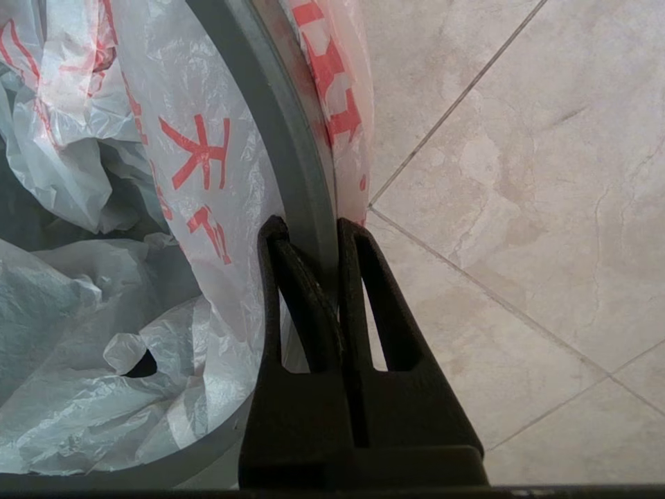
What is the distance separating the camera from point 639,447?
0.504 metres

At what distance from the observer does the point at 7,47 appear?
176mm

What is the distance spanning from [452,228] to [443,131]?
0.086 m

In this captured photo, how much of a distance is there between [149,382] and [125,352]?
1.6 centimetres

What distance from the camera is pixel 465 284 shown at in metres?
0.422

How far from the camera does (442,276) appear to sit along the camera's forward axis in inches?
16.53

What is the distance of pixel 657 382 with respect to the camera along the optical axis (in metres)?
0.462

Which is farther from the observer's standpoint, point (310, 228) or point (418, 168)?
point (418, 168)

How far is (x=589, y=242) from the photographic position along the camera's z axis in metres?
0.390

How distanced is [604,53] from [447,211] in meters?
0.149

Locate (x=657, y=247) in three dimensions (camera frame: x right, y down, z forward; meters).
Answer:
(0.265, -0.001, 0.388)

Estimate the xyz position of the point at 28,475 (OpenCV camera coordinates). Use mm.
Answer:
(-122, 91, 167)

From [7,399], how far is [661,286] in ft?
1.575

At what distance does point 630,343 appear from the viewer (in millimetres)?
441

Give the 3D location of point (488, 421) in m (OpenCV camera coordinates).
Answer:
(0.171, 0.189, 0.506)

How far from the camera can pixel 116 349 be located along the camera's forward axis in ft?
0.595

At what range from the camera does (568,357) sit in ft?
1.491

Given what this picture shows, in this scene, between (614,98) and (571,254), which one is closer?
(614,98)

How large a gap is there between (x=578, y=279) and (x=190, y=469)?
0.372 metres

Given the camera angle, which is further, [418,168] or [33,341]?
[418,168]

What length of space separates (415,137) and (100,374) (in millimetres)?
278

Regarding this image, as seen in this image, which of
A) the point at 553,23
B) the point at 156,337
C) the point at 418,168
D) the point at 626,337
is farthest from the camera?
the point at 626,337

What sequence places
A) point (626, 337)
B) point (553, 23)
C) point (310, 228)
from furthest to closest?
point (626, 337), point (553, 23), point (310, 228)
